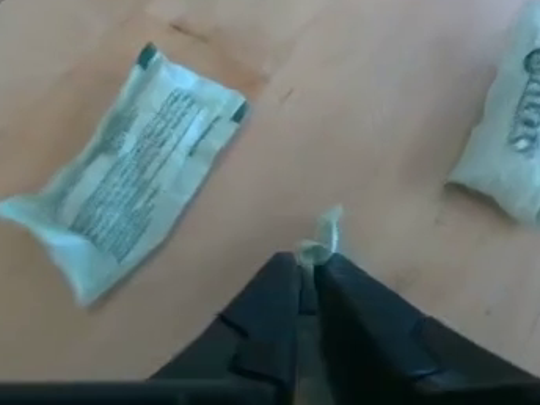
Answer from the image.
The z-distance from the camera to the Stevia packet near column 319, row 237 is 11 cm.
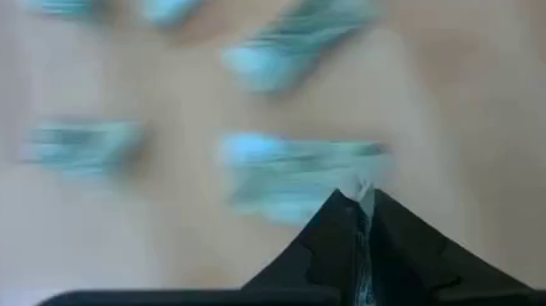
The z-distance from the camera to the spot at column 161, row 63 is 19 cm.
